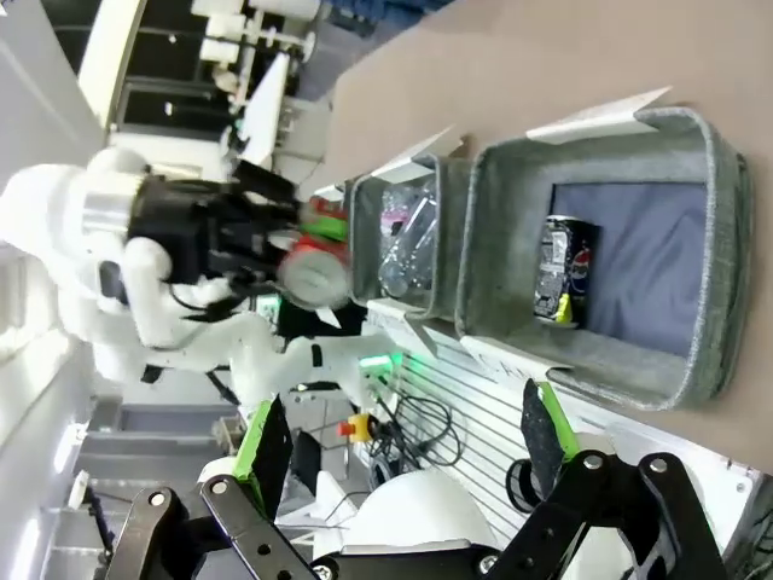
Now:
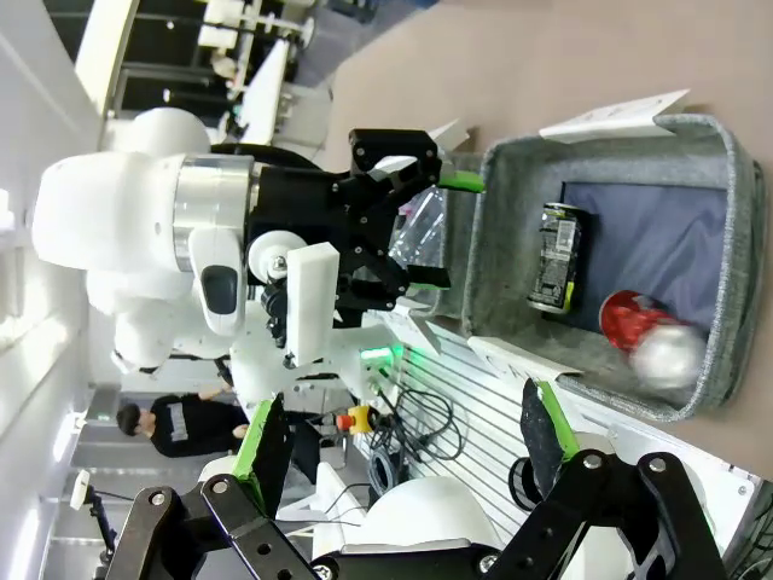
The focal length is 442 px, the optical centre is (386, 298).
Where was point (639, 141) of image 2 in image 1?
[624, 139]
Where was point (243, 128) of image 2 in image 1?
[244, 142]
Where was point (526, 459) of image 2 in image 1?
[523, 462]
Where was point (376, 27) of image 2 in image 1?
[375, 40]
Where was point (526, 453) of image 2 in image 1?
[524, 455]
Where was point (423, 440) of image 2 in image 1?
[422, 447]
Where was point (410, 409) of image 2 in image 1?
[409, 416]
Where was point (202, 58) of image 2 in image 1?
[204, 72]
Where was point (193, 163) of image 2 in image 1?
moved
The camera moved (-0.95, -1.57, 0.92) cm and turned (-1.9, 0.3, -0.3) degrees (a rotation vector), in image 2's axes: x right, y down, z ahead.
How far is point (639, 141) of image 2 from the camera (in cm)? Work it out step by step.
In image 1: (624, 139)
Lens distortion: too large to triangulate
Estimated depth: about 34.4 cm
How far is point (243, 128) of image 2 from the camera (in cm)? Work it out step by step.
In image 1: (244, 142)
Lens distortion: too large to triangulate
Estimated depth: about 253.0 cm
